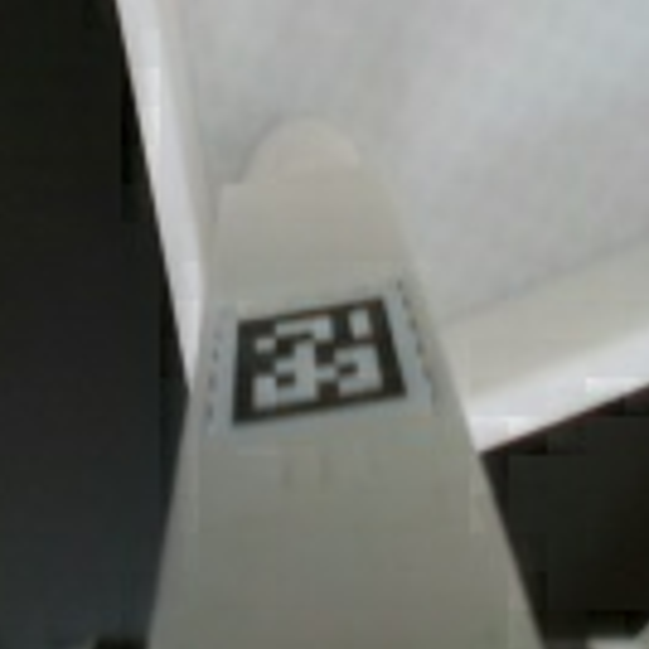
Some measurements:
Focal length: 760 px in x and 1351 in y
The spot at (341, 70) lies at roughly 17.2 centimetres from the camera.
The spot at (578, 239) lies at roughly 17.9 centimetres from the camera.
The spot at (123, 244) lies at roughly 17.8 centimetres from the camera.
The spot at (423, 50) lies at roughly 17.2 centimetres from the camera.
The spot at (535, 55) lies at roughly 17.3 centimetres from the camera.
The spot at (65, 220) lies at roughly 17.7 centimetres from the camera.
